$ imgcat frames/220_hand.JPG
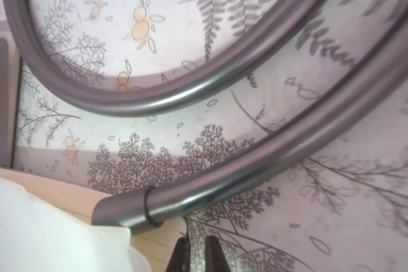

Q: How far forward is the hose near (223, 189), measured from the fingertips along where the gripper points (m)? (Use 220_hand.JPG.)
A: 0.006 meters
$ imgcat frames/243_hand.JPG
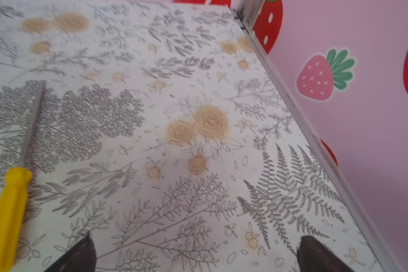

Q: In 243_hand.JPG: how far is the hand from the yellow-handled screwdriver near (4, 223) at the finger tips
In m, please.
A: 0.150 meters
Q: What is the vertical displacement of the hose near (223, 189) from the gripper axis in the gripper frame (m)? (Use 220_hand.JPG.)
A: up 0.030 meters
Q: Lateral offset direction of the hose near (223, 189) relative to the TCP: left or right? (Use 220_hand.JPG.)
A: right
